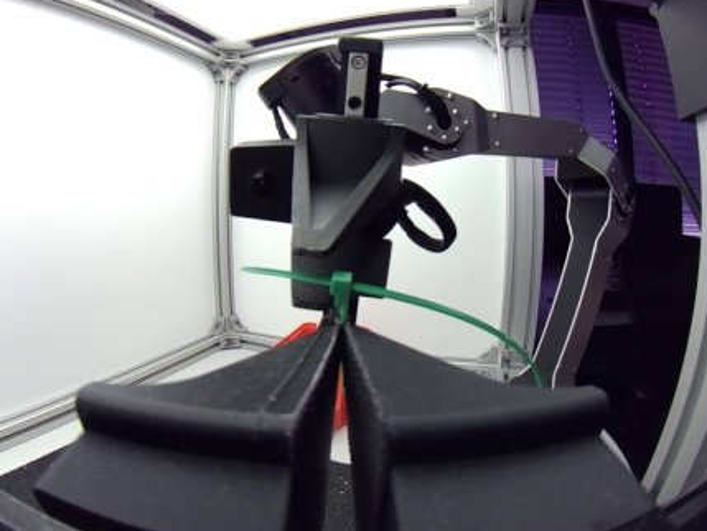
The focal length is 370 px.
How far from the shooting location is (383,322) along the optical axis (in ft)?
2.800

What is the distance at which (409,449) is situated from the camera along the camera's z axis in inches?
1.60

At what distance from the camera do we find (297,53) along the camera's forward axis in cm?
80.7

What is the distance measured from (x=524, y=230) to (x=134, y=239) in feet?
2.648

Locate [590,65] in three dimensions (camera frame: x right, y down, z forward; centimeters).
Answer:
(169.7, -135.9, 196.3)

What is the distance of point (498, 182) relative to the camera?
0.725m

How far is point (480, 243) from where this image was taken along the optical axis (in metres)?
0.756

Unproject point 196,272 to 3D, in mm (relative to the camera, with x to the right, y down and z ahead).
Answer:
(-397, 24, 895)

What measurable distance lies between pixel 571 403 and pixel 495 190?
2.486 feet

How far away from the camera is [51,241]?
1.659 feet

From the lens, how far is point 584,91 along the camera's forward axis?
2.023 meters

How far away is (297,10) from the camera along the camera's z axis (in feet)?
2.149

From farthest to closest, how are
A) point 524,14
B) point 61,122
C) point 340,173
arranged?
point 524,14 → point 61,122 → point 340,173

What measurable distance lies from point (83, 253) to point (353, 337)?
70.3 centimetres

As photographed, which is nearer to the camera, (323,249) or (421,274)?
(323,249)

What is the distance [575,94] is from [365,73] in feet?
8.715

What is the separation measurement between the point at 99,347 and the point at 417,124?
2.356 feet

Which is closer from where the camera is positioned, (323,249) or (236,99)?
(323,249)

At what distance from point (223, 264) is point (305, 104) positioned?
77.9 cm

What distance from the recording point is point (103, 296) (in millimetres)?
625

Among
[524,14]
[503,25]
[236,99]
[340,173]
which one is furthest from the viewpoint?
[236,99]

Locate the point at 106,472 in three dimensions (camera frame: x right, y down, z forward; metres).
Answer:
(-0.031, 0.027, 0.035)
